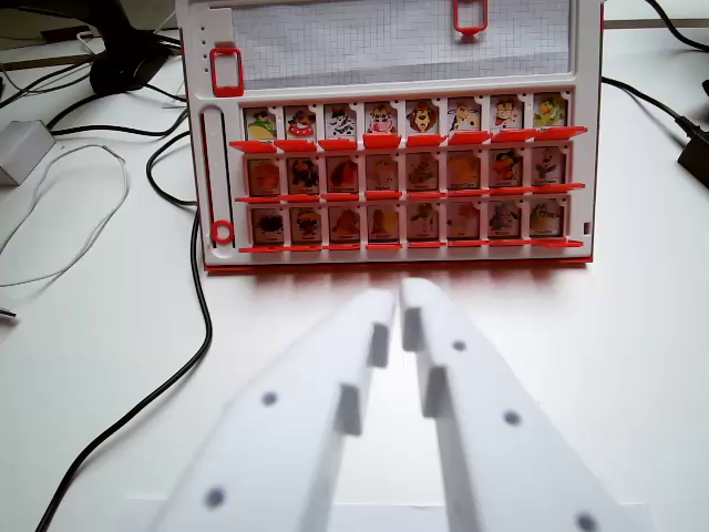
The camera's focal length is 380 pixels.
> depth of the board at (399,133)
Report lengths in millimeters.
296mm
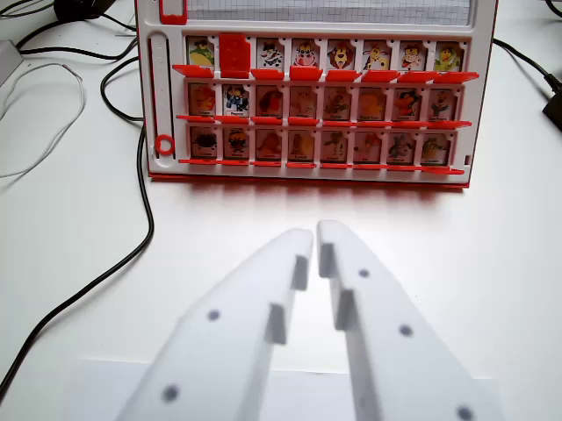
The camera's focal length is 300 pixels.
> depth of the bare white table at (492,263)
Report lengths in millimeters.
254mm
